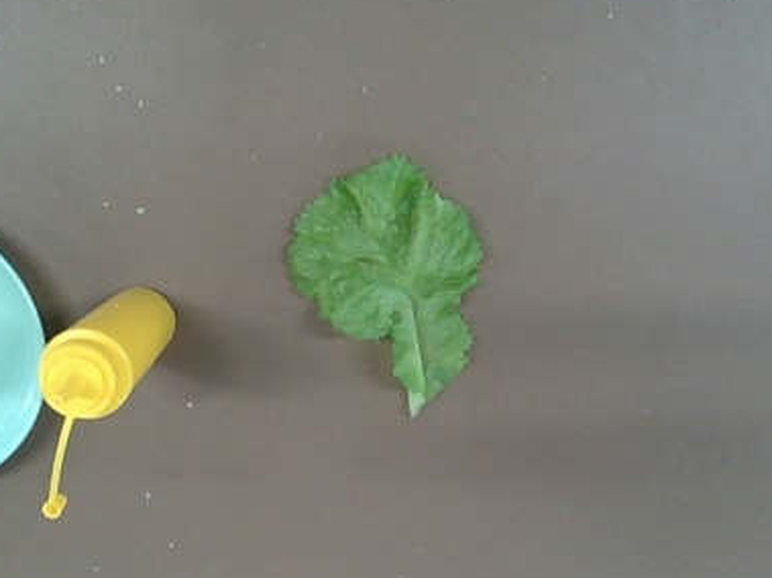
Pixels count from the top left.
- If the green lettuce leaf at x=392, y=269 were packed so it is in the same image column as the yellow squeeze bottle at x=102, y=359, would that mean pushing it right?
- No
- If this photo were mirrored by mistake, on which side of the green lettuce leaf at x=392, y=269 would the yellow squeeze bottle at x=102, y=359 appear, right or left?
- Right
